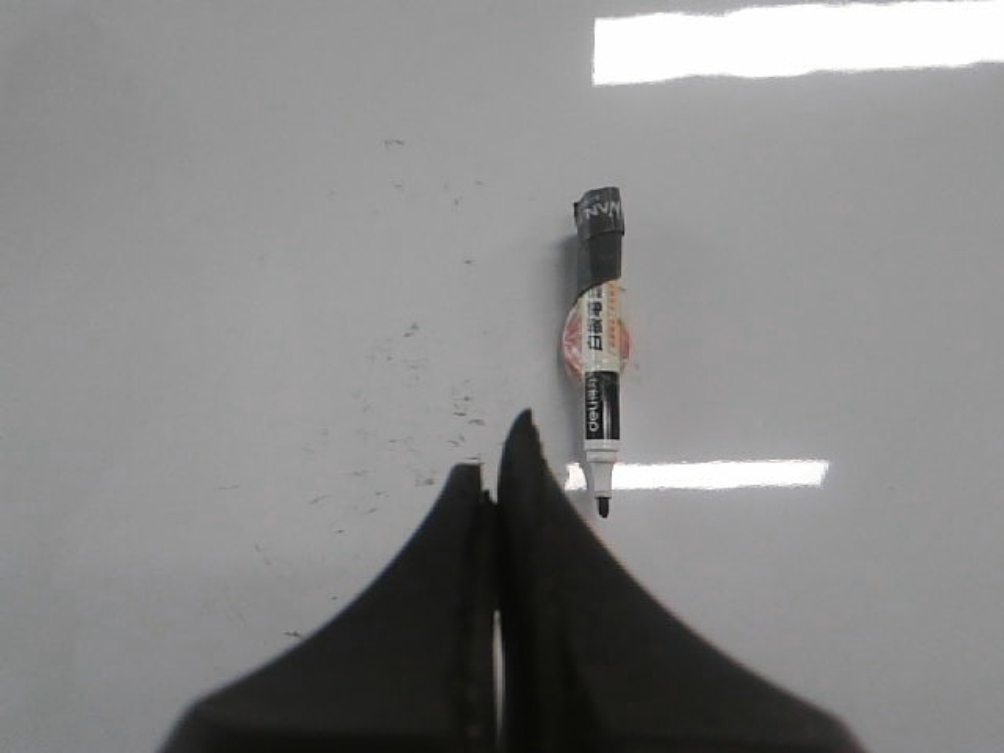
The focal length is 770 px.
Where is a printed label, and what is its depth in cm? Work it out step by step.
Position in the image: (596, 353)
Edge pixels: (598, 286), (601, 369)
Size in the image = √((601 - 598)² + (369 - 286)²) = 83 px
Physical size ≈ 3.4 cm
Distance from the camera = focal length × physical size / size in the image = 770 × 3.4 / 83 = 31.5 cm
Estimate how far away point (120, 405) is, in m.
0.340
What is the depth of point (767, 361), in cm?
33.4
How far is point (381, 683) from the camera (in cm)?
6.2
